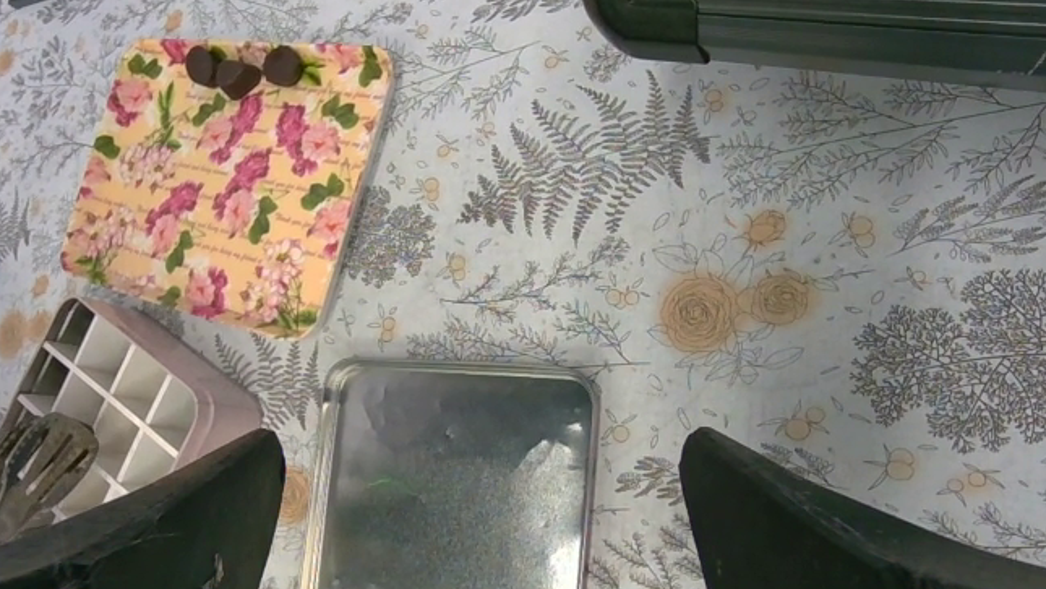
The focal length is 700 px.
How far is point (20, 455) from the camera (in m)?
0.508
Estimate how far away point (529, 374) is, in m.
0.412
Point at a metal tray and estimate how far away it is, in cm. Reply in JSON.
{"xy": [446, 529], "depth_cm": 42.0}
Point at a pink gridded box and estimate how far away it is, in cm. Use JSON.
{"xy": [117, 375], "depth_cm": 48.8}
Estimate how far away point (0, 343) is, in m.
0.643
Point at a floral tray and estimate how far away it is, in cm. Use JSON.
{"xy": [222, 180], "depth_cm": 54.2}
